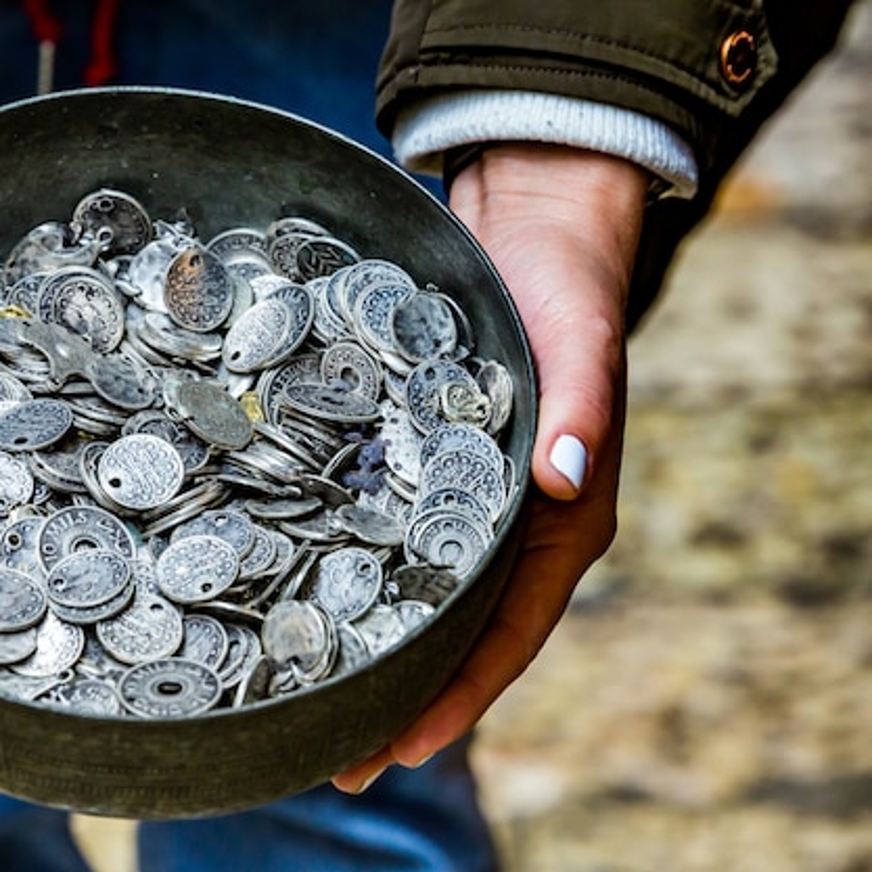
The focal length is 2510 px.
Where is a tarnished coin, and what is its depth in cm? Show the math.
Location: (170, 689)
Edges: (118, 691), (220, 686)
Apparent span = √((220 - 118)² + (691 - 686)²) = 102 px
Physical span ≈ 2.7 cm
Distance from the camera = focal length × physical span / apparent span = 2510 × 2.7 / 102 = 66.4 cm
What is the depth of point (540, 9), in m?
0.73
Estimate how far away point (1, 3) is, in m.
0.84
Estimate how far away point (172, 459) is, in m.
0.70
